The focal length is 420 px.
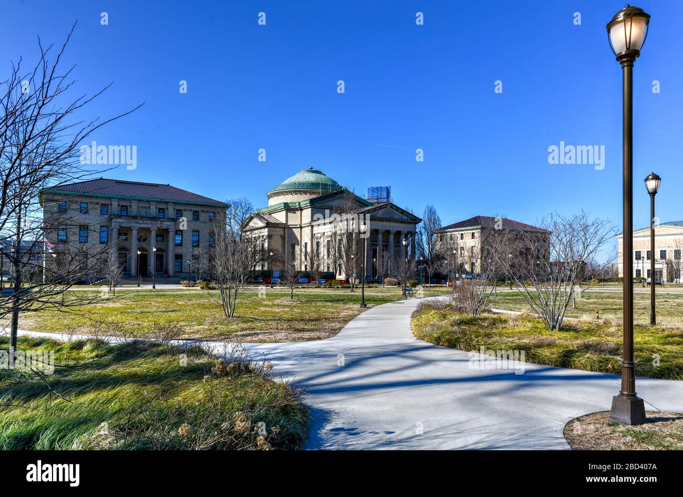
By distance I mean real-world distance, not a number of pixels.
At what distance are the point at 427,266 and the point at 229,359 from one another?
5093 centimetres

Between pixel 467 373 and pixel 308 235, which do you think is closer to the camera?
pixel 467 373

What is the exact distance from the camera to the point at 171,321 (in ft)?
52.0

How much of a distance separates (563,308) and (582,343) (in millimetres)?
3276

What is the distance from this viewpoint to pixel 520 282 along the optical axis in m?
15.5

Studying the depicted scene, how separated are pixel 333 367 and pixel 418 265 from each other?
190ft

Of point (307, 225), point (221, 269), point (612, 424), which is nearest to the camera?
point (612, 424)

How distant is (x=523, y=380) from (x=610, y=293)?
42.0 m

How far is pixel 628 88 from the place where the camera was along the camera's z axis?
579cm

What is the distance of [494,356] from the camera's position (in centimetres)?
975

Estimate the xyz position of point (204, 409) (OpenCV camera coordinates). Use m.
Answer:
(-1.63, 1.92, 5.06)

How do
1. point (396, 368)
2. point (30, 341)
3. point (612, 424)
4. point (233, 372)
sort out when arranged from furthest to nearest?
point (30, 341) > point (396, 368) > point (233, 372) > point (612, 424)

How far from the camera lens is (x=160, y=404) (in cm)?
529

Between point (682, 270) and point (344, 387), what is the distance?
306ft

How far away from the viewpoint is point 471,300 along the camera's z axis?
17.7 metres

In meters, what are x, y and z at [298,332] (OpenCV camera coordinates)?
(-1.39, 2.68, 13.55)

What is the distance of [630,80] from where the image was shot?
5762 millimetres

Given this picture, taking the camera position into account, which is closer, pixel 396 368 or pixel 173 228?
pixel 396 368

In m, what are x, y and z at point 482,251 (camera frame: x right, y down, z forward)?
(8.68, 0.18, 26.11)

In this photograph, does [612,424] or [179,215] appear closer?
[612,424]

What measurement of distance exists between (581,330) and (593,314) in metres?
6.62

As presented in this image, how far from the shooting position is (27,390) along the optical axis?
20.0 ft

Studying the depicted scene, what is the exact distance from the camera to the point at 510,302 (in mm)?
28281
